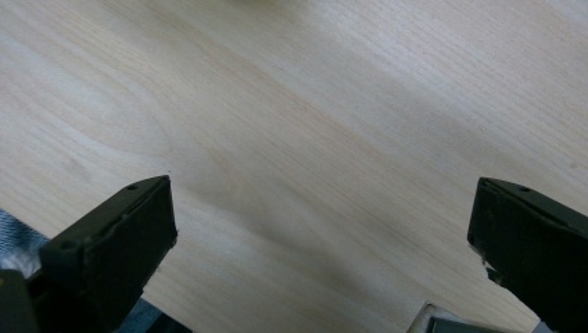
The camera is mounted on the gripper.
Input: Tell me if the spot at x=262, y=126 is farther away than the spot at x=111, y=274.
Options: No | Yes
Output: Yes
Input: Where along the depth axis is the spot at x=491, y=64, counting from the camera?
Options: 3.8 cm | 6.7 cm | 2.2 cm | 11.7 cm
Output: 11.7 cm
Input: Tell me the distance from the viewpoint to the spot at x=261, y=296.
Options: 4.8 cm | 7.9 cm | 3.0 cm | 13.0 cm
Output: 13.0 cm
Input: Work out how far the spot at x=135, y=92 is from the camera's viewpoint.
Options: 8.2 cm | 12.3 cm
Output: 12.3 cm
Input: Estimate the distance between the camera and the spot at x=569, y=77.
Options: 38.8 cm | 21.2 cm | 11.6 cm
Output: 11.6 cm
